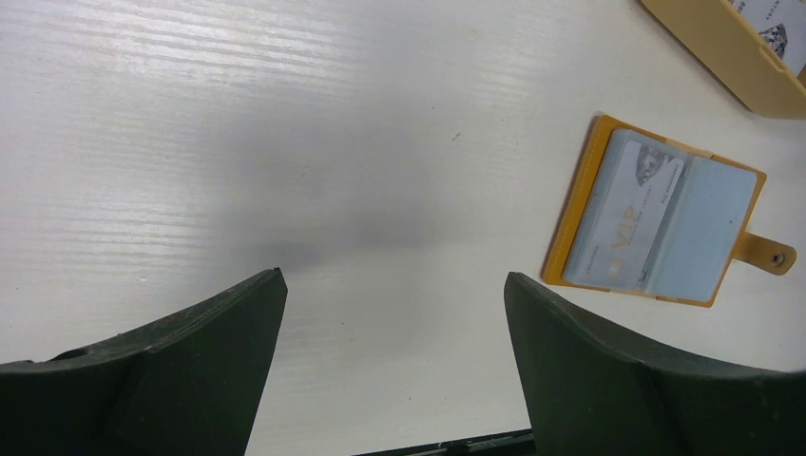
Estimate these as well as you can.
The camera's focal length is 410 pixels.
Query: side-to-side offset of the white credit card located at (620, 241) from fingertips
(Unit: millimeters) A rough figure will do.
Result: right: 135
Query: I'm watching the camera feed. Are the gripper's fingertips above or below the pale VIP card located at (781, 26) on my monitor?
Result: below
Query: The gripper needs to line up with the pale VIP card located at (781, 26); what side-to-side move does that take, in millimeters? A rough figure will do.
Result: right: 231
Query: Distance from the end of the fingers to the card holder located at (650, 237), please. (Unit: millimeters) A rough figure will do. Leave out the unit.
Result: 196
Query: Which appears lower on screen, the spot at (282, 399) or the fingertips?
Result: the spot at (282, 399)
